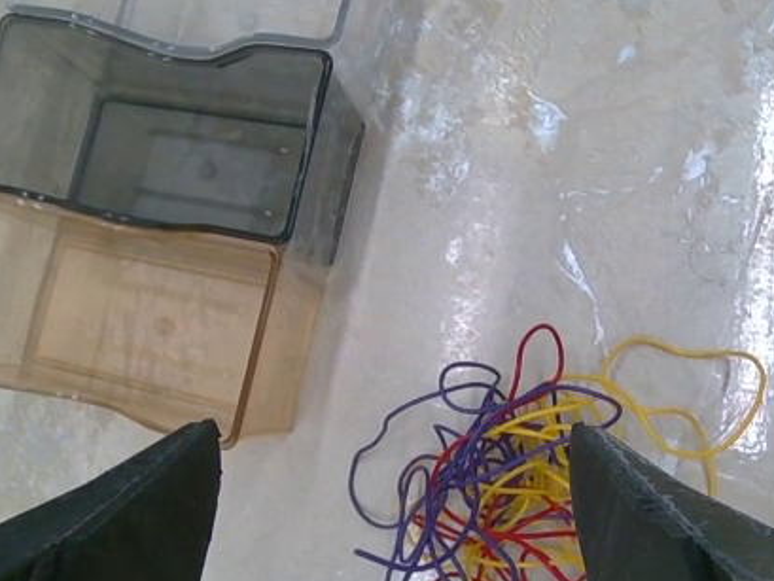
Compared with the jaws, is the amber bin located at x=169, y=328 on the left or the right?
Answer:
left
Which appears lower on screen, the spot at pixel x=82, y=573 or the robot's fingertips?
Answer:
the spot at pixel x=82, y=573
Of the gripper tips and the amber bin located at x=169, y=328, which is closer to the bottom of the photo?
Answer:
the gripper tips
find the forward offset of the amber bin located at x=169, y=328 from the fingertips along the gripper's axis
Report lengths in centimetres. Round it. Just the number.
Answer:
16
